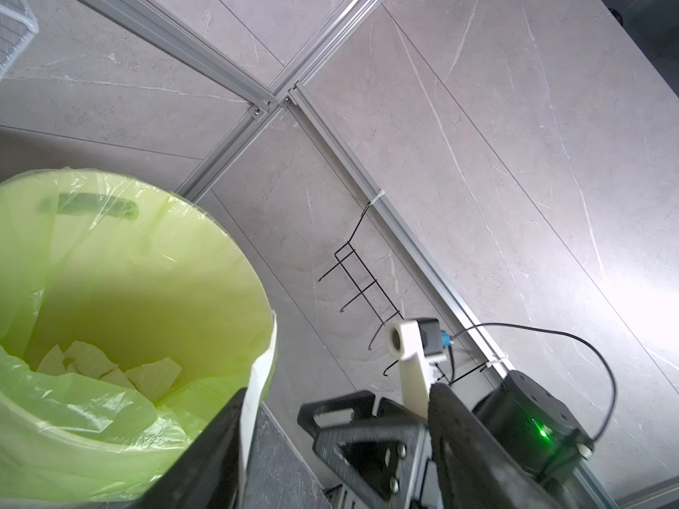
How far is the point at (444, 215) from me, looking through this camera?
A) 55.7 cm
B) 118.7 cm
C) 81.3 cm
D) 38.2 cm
A)

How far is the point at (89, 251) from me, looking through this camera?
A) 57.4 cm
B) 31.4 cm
B)

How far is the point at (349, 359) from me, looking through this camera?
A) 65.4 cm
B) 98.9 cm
A)

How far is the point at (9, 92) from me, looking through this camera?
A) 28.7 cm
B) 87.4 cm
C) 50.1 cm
A)

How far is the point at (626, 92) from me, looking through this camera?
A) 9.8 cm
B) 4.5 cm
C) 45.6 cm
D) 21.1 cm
C)

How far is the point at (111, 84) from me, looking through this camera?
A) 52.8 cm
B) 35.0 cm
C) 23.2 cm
B)

